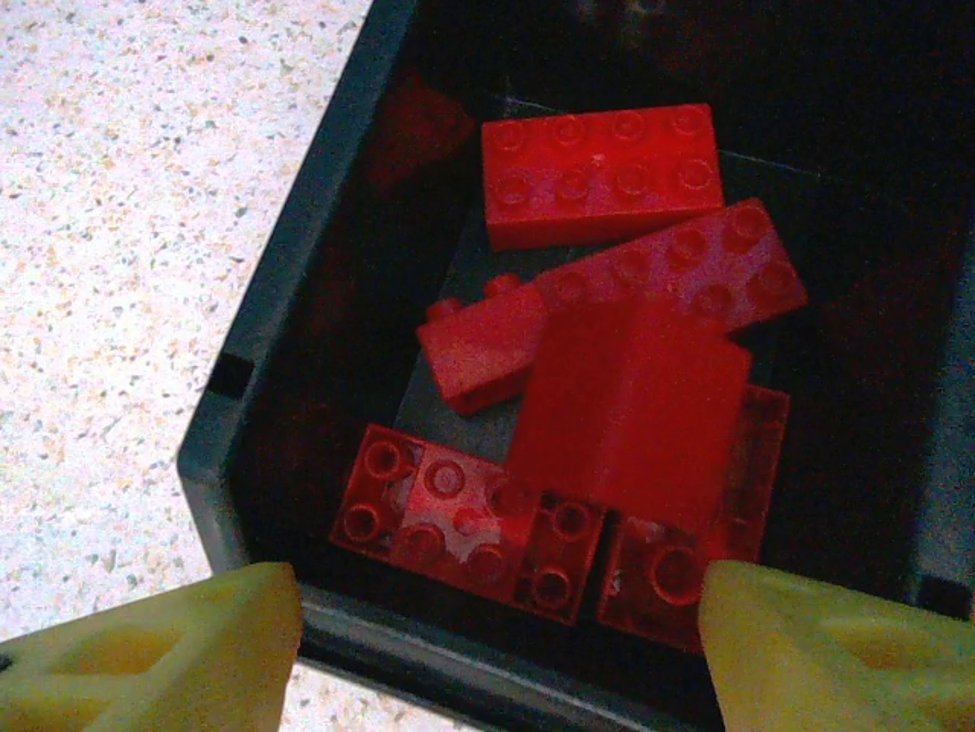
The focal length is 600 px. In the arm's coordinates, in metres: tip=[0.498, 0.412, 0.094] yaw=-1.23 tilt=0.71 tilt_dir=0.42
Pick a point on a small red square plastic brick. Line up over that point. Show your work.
Small red square plastic brick: at (597, 176)
Spot straight below the gripper: (513, 570)
Offset right in the picture ≈ 0.025 m
Offset up in the picture ≈ 0.100 m
Picture right, in the arm's axes = (cos(yaw), sin(yaw)) = (cos(-1.23), sin(-1.23)) = (0.334, -0.942)
Picture up, in the arm's axes = (-sin(yaw), cos(yaw)) = (0.942, 0.334)
Move = offset right × picture right + offset up × picture up = 0.025 × (0.334, -0.942) + 0.100 × (0.942, 0.334) = (0.103, 0.010) m
New position = tip + move = (0.498, 0.412) + (0.103, 0.010) = (0.601, 0.422) m
Length of the move = √(0.103² + 0.010²) = 0.103 m
Lined up already (within 0.02 m)? 0.103 ≥ 0.02, so no
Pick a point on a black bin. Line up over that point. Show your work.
Black bin: at (841, 99)
Spot straight below the gripper: (513, 570)
Offset right in the picture ≈ 0.084 m
Offset up in the picture ≈ 0.111 m
Picture right, in the arm's axes = (cos(yaw), sin(yaw)) = (cos(-1.23), sin(-1.23)) = (0.334, -0.942)
Picture up, in the arm's axes = (-sin(yaw), cos(yaw)) = (0.942, 0.334)
Move = offset right × picture right + offset up × picture up = 0.084 × (0.334, -0.942) + 0.111 × (0.942, 0.334) = (0.133, -0.042) m
New position = tip + move = (0.498, 0.412) + (0.133, -0.042) = (0.631, 0.370) m
Length of the move = √(0.133² + (-0.042)²) = 0.139 m
Lined up already (within 0.02 m)? 0.139 ≥ 0.02, so no
